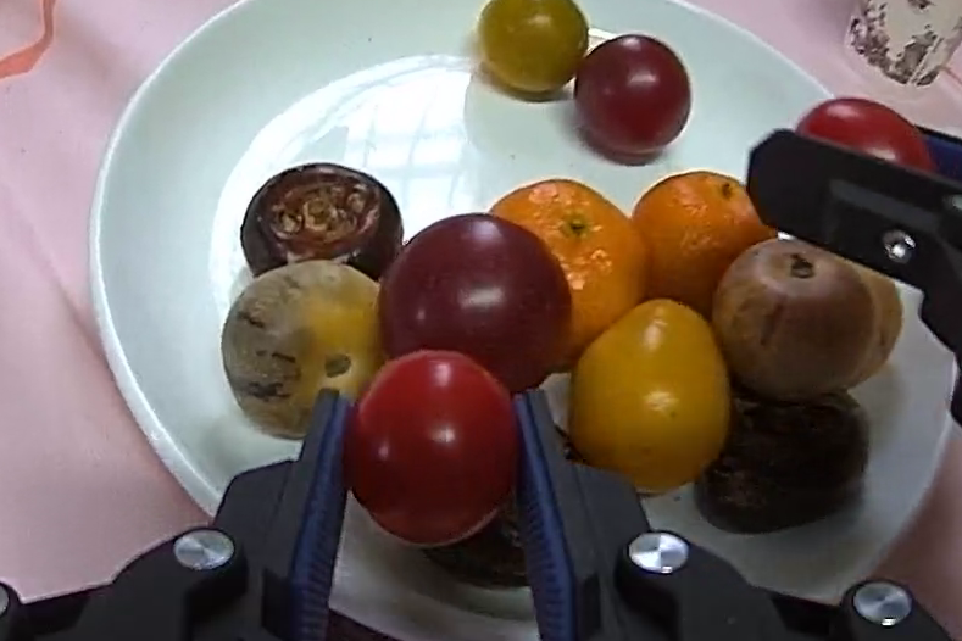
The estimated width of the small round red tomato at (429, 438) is 2.6 cm.
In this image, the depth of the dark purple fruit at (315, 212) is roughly 18.8 cm.
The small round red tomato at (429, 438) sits 10.3 cm from the camera.
